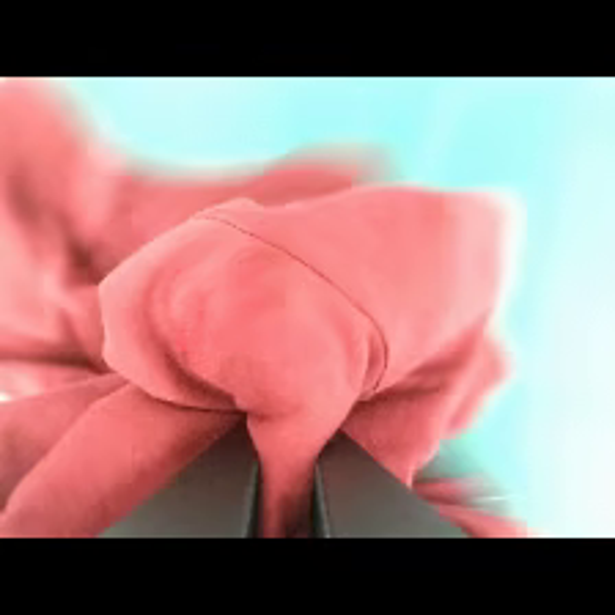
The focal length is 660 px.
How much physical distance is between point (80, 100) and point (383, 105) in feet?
0.439

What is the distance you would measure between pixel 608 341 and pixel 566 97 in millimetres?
111

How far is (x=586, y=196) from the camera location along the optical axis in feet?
0.966

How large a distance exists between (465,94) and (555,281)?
0.093m

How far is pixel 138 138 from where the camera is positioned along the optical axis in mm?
292

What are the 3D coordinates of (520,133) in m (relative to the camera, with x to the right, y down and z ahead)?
(0.104, -0.083, 0.294)

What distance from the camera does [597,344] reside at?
0.964 feet

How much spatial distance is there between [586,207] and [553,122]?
4.1 cm

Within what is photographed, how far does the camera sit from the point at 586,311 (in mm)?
294

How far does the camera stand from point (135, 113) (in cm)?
29.1

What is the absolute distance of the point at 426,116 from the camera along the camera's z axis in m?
0.294

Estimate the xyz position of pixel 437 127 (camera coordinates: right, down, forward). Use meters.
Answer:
(0.067, -0.085, 0.294)

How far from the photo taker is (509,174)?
0.294 meters

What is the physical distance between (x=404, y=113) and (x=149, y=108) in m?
0.113

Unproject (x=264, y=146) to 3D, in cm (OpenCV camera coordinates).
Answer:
(-1.0, -7.6, 29.3)

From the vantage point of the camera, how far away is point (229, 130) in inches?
11.51

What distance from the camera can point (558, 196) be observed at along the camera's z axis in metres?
0.294

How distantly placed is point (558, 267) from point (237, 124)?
156 millimetres
